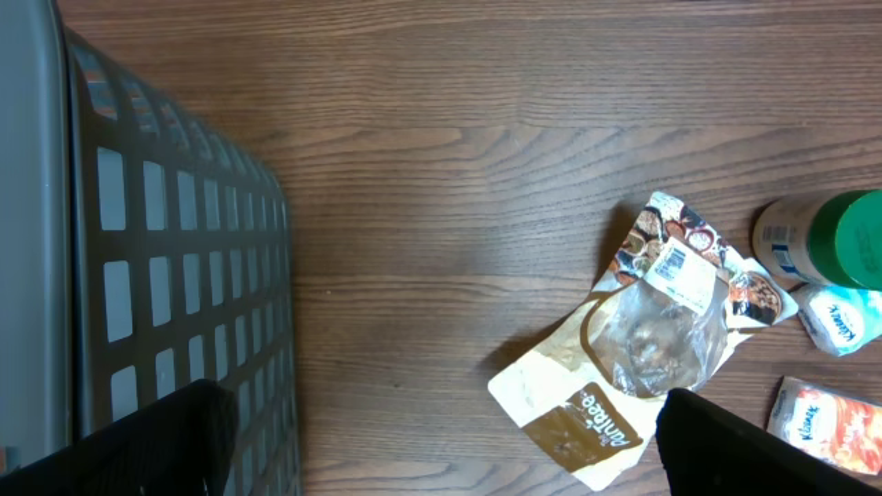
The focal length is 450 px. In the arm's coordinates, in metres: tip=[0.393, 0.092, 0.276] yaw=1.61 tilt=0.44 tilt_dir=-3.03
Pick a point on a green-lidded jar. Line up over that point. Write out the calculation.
Green-lidded jar: pixel (819, 228)
Going straight down, the gripper lands at: (452, 284)
Gap right in the picture ~ 0.242 m
Gap up in the picture ~ 0.048 m
Picture right, in the arm's axes = (cos(yaw), sin(yaw)) = (cos(1.61), sin(1.61)) = (-0.039, 0.999)
Picture up, in the arm's axes = (-sin(yaw), cos(yaw)) = (-0.999, -0.039)
Move = gap right * picture right + gap up * picture up = 0.242 * (-0.039, 0.999) + 0.048 * (-0.999, -0.039) = (-0.057, 0.240) m
Goal = tip + move = (0.393, 0.092) + (-0.057, 0.240) = (0.336, 0.332) m
Length of the move = sqrt((-0.057)**2 + 0.240**2) = 0.247 m
Lined up to begin with (within 0.02 m)? 0.247 >= 0.02, so no
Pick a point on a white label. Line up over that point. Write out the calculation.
White label: pixel (681, 274)
Going straight down, the gripper lands at: (452, 284)
Gap right in the picture ~ 0.165 m
Gap up in the picture ~ 0.014 m
Picture right, in the arm's axes = (cos(yaw), sin(yaw)) = (cos(1.61), sin(1.61)) = (-0.039, 0.999)
Picture up, in the arm's axes = (-sin(yaw), cos(yaw)) = (-0.999, -0.039)
Move = gap right * picture right + gap up * picture up = 0.165 * (-0.039, 0.999) + 0.014 * (-0.999, -0.039) = (-0.020, 0.164) m
Goal = tip + move = (0.393, 0.092) + (-0.020, 0.164) = (0.373, 0.256) m
Length of the move = sqrt((-0.020)**2 + 0.164**2) = 0.165 m
Lined up to begin with (within 0.02 m)? 0.165 >= 0.02, so no
